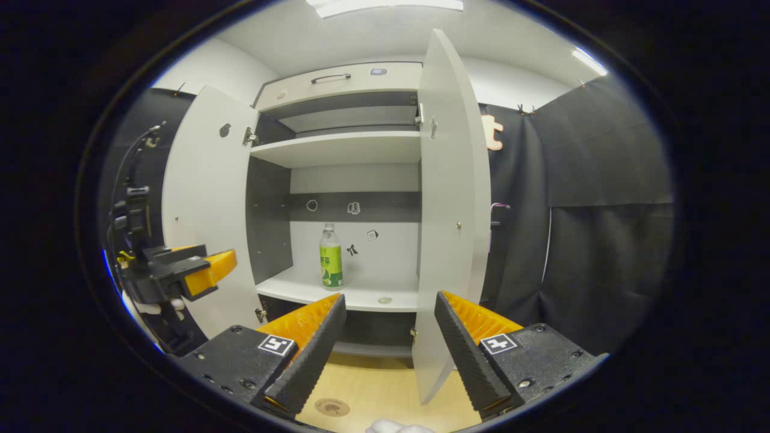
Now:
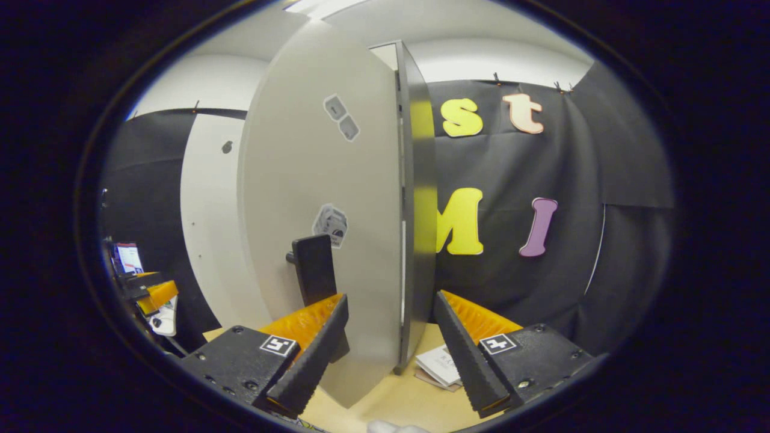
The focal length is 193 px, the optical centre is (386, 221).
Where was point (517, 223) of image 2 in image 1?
hidden
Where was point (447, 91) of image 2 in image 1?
hidden
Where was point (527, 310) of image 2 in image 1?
[493, 297]
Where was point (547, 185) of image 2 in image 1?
[502, 192]
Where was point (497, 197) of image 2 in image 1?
hidden
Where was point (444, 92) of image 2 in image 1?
hidden
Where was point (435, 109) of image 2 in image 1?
hidden
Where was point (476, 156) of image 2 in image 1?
hidden
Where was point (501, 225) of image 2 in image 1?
hidden
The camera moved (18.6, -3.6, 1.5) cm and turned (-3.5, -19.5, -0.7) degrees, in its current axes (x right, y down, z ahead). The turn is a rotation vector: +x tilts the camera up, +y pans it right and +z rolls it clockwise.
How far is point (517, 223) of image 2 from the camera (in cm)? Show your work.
Same point in image 1: hidden, so can't triangulate
Estimated depth ≈ 64.4 cm
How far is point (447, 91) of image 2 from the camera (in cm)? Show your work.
Same point in image 1: hidden, so can't triangulate
Estimated depth ≈ 67.7 cm
